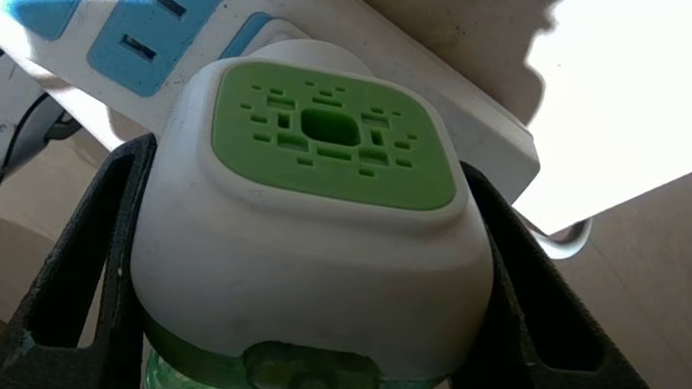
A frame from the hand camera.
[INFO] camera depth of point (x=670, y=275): 125.3 cm
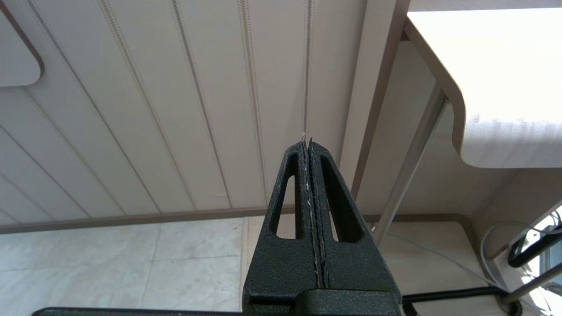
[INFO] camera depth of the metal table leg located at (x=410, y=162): 47.2 cm
